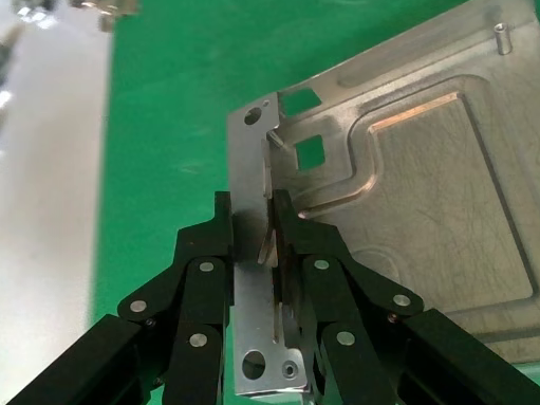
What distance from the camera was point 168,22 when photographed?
0.306 metres

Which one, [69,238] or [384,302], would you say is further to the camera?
[69,238]

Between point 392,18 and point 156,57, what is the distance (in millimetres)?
152

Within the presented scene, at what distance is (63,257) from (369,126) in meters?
0.317

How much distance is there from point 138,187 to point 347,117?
0.135m

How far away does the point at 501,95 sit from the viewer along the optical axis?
0.571 feet

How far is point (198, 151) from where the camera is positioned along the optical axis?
26.0 cm

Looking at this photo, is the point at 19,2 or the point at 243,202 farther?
the point at 19,2

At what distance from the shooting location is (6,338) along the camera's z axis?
0.399 metres

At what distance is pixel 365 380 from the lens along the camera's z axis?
87mm

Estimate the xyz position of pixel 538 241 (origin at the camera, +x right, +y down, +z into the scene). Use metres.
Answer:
(0.083, 0.012, 0.153)

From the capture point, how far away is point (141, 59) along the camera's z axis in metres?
0.307

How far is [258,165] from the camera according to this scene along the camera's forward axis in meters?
0.179

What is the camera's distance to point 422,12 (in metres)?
0.225

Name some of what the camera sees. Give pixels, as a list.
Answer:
- bracket [427, 192]

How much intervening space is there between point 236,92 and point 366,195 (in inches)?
4.44

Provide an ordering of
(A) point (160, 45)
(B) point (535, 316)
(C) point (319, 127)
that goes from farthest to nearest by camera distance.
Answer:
(A) point (160, 45)
(C) point (319, 127)
(B) point (535, 316)

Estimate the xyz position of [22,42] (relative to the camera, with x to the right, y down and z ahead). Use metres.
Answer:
(-0.320, -0.207, 0.560)
